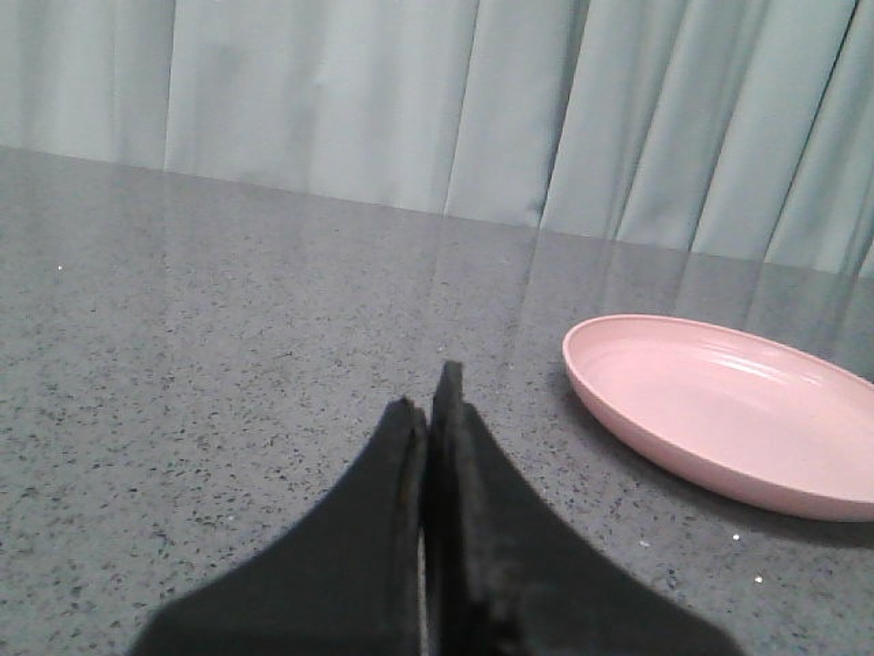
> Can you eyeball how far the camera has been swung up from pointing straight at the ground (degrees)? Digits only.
68
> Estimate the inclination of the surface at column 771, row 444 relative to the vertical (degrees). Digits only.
89
